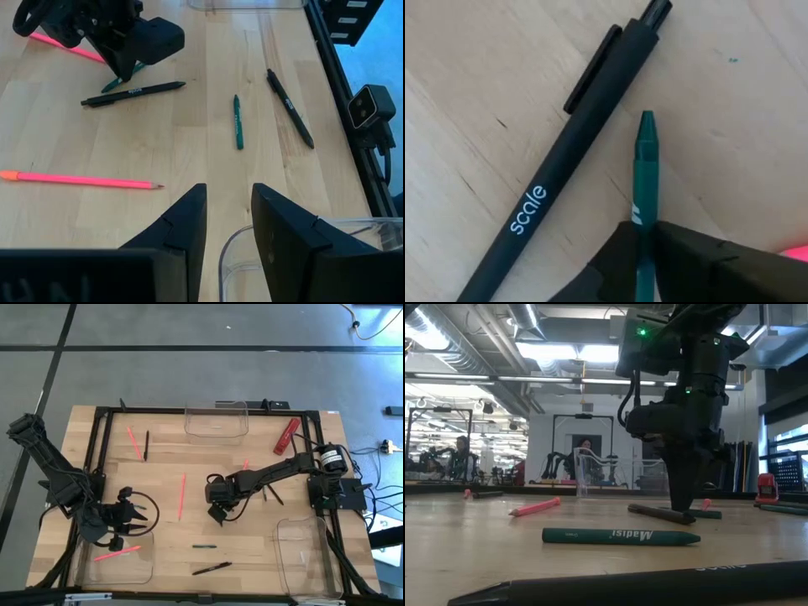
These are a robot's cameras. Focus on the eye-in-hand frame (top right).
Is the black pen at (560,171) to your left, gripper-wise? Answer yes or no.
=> yes
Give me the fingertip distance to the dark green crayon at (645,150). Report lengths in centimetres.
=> roughly 3 centimetres
